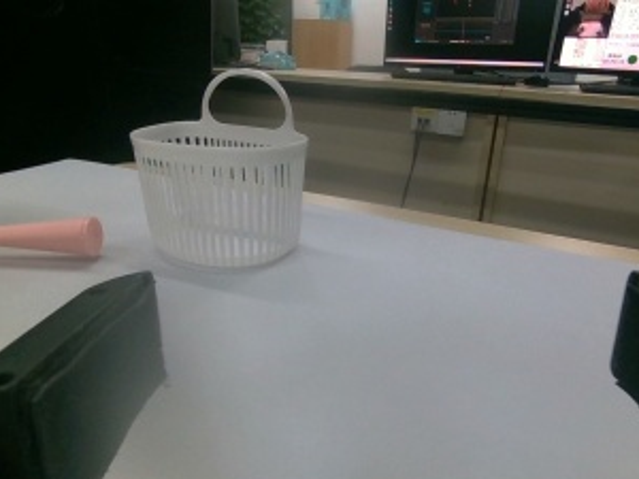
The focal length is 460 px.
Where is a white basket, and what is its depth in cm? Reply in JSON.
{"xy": [220, 169], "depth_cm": 31.9}
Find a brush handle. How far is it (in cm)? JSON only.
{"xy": [73, 235], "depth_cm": 34.2}
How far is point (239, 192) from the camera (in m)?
0.329
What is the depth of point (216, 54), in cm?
202.9
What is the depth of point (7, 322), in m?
0.283
